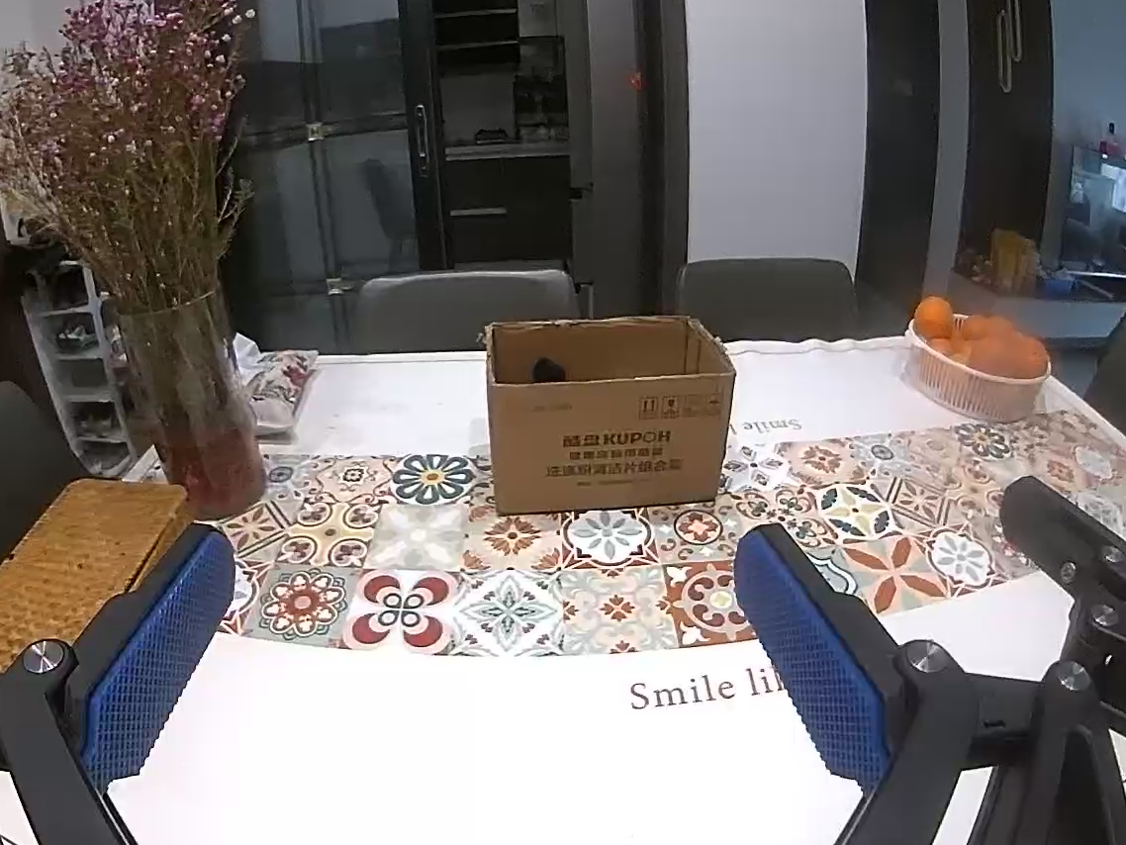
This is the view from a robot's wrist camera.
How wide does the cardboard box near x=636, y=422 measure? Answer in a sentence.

I'd say 0.228 m.

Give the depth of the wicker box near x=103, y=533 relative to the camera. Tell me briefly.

Maybe 0.443 m.

